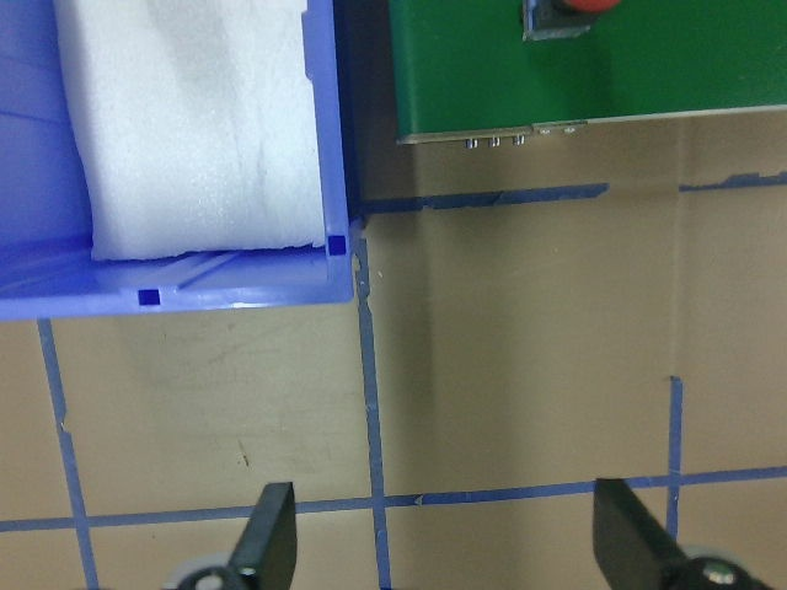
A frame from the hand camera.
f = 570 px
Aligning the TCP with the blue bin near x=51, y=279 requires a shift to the left.
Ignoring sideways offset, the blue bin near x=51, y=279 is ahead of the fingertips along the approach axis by 17.7 centimetres.
